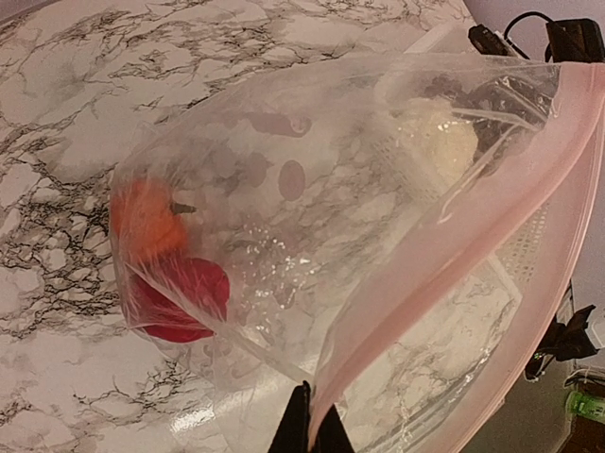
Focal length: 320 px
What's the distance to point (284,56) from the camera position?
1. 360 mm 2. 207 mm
1
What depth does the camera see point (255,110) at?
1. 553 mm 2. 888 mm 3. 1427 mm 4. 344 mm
4
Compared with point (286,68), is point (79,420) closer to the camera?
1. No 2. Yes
2
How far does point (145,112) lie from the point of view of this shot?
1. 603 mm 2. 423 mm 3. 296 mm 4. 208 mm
3
